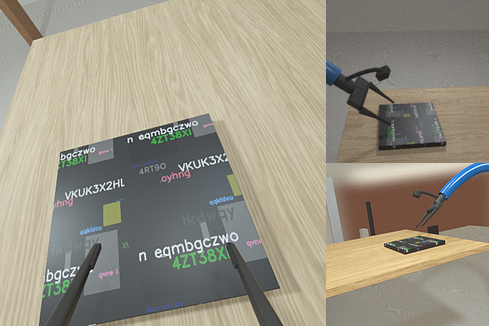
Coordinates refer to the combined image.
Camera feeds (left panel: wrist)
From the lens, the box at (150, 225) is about twenty-two centimetres away.
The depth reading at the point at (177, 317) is nineteen centimetres.
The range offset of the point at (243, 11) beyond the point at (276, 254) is twenty-three centimetres.
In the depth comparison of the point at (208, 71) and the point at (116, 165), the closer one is the point at (116, 165).
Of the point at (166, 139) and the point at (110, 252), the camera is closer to the point at (110, 252).
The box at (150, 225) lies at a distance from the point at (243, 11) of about fifty-three centimetres.
